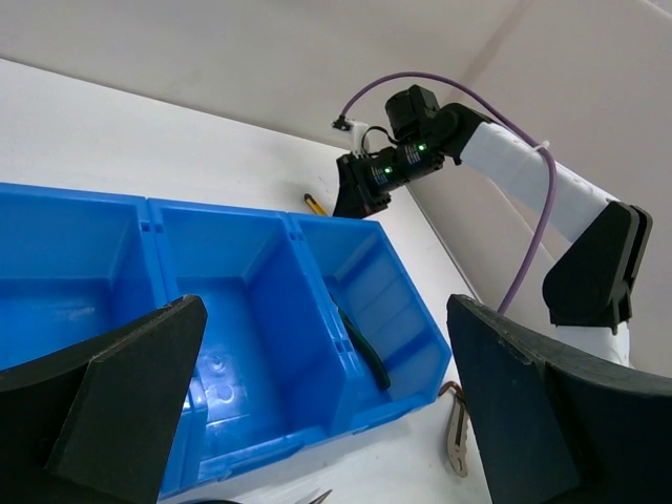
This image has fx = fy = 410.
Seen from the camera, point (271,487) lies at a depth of 38.2cm.
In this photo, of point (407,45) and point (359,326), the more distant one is point (407,45).
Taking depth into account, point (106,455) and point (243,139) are 68.1cm apart.
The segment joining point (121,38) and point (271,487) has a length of 60.2cm.
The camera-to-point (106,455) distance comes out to 8.9cm.
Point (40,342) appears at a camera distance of 35.0cm.
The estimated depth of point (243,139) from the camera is 71.2cm.
